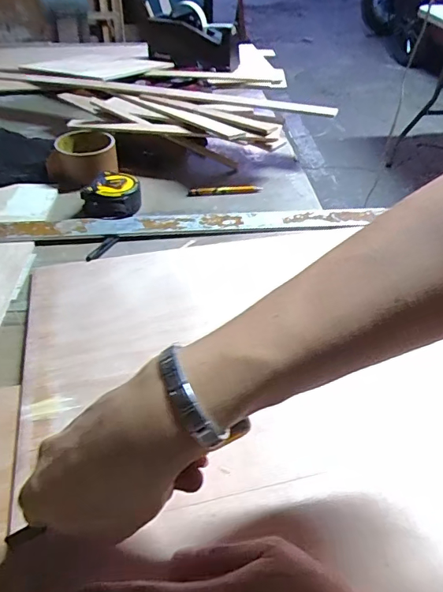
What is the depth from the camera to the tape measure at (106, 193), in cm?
59.3
